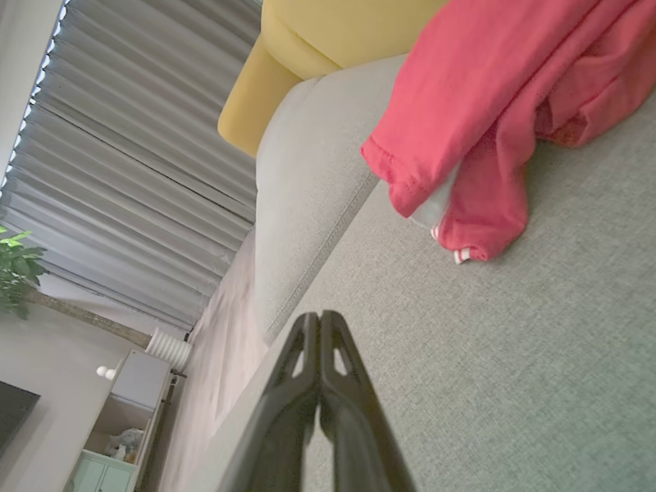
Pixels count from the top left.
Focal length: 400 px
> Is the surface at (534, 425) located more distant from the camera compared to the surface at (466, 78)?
no
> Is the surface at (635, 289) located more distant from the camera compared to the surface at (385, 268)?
no
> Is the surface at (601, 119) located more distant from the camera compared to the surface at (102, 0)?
no
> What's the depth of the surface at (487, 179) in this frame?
20.8 cm
